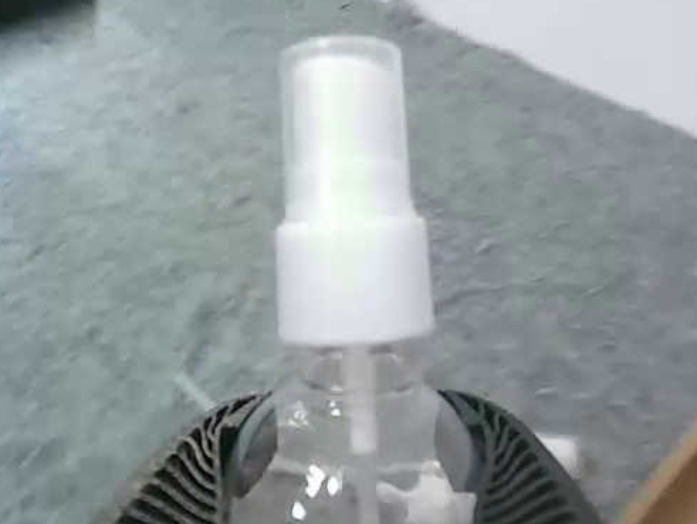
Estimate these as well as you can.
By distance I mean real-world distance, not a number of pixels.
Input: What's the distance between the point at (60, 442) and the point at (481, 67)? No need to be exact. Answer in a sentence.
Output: The segment joining the point at (60, 442) and the point at (481, 67) has a length of 45 cm.
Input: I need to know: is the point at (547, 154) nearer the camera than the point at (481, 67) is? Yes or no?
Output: Yes.
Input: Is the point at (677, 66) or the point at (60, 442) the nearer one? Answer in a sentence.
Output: Between the point at (677, 66) and the point at (60, 442), the one closer to the camera is the point at (60, 442).
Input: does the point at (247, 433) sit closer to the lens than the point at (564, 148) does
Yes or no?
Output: Yes.
